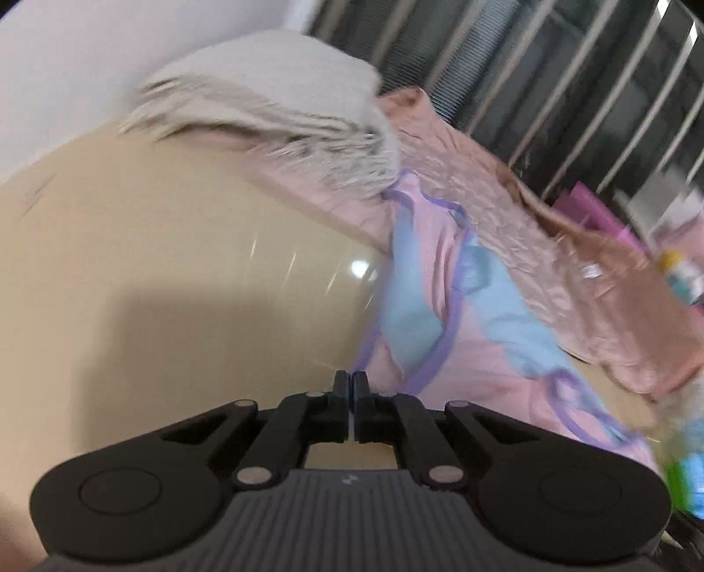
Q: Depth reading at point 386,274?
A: 27.1 centimetres
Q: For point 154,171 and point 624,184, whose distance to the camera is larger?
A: point 624,184
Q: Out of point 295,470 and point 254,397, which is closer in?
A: point 295,470
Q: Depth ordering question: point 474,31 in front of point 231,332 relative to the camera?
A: no
